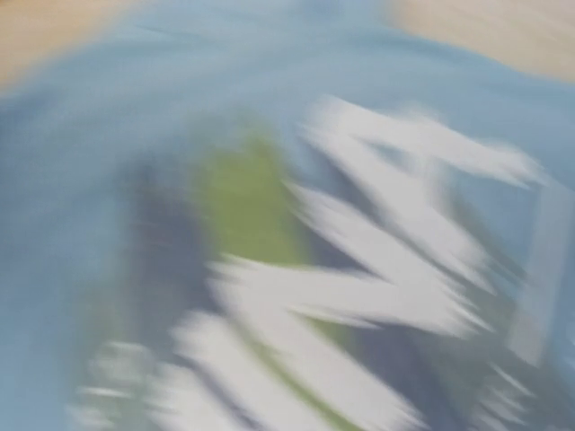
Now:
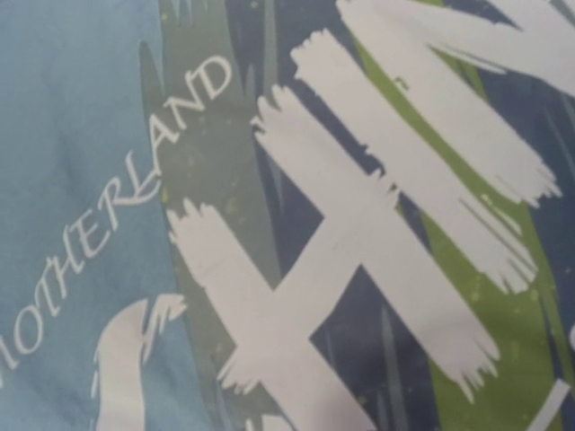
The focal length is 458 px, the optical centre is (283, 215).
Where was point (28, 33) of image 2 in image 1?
[34, 202]
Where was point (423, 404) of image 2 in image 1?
out of view
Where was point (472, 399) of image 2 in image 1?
out of view
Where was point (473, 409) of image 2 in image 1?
out of view
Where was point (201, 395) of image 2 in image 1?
out of view
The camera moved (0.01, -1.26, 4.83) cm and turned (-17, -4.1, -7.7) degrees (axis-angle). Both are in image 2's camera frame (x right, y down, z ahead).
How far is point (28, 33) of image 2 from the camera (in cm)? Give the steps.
In image 1: (34, 202)
Lens distortion: too large to triangulate
Depth by eye ~ 18.4 cm
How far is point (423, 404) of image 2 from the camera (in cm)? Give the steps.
In image 1: out of view, so can't triangulate
Depth by eye ~ 12.8 cm
